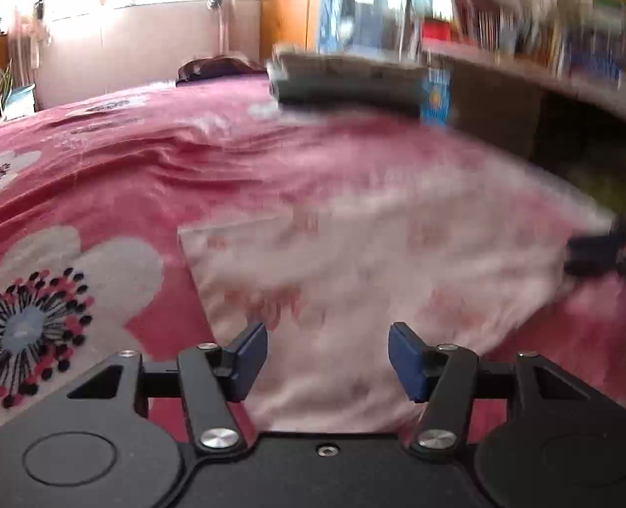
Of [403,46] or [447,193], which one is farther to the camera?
[403,46]

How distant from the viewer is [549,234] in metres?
0.304

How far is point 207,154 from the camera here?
16.46 inches

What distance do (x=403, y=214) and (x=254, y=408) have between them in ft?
0.719

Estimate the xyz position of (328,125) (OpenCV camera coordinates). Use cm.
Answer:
(2.3, -19.3, 53.0)

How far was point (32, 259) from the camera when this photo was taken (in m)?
0.243

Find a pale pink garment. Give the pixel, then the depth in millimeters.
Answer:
[377, 273], 254 millimeters

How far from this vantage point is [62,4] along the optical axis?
2.035m

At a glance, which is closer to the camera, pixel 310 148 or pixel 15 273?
pixel 15 273

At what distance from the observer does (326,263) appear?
25.9 cm

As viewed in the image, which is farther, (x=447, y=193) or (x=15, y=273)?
(x=447, y=193)

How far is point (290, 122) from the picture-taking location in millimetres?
537

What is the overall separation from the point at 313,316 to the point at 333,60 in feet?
1.828

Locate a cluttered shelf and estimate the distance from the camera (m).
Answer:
[574,51], 0.947 m

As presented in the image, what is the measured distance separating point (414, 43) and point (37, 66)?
2.979 metres

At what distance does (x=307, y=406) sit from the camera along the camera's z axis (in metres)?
0.166

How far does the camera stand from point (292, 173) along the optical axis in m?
0.377

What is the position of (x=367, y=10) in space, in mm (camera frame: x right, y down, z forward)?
(295, -1376, 1729)

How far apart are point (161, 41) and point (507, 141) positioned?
303.4 centimetres

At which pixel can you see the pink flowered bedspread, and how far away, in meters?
(81,175), 0.352 meters
